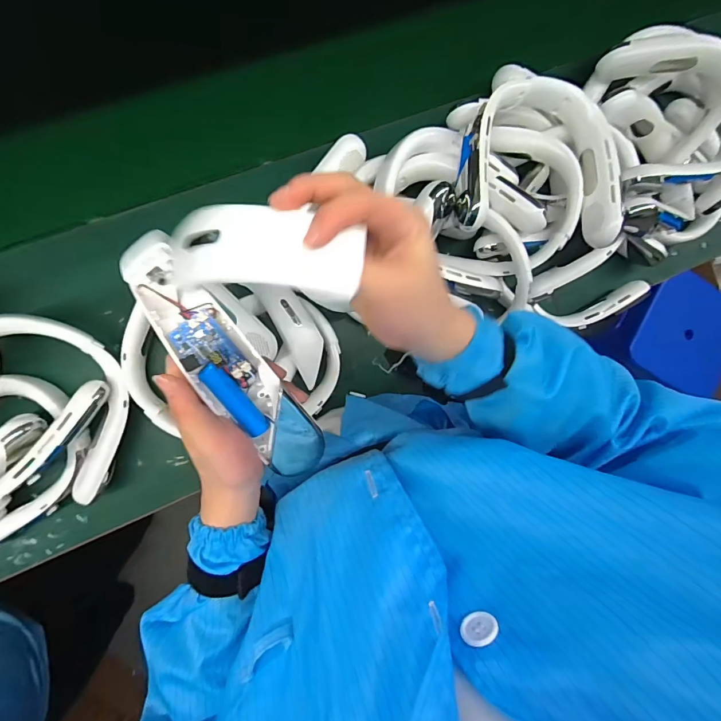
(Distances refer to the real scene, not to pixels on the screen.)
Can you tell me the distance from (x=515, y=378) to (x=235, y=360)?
20.3 centimetres

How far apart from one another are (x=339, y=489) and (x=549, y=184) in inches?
23.46

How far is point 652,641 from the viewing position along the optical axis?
18.0 cm

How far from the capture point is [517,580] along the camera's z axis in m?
0.230

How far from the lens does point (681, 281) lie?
3.553 ft

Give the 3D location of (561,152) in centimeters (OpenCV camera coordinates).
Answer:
(25.9, -26.8, 52.3)

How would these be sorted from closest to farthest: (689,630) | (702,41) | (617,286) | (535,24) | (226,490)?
1. (689,630)
2. (226,490)
3. (702,41)
4. (617,286)
5. (535,24)

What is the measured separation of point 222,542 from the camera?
29.4cm

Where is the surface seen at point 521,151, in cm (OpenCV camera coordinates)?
(21.9, -28.4, 55.3)

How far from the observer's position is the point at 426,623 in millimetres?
217

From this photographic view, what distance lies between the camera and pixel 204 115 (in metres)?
0.786

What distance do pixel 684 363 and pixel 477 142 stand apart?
1065mm

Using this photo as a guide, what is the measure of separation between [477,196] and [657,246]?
393 mm

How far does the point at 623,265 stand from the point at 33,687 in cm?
116.8

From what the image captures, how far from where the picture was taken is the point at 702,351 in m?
1.084

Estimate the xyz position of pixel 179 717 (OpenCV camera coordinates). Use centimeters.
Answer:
(-13.0, 25.7, 29.3)

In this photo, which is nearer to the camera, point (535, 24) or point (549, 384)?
point (549, 384)

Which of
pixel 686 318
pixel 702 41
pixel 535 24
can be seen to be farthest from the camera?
pixel 686 318

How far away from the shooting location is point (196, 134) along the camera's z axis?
2.621 ft

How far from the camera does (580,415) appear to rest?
30.4cm

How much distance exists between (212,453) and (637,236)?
2.261 feet

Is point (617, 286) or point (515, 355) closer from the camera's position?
point (515, 355)

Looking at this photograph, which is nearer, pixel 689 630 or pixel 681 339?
pixel 689 630
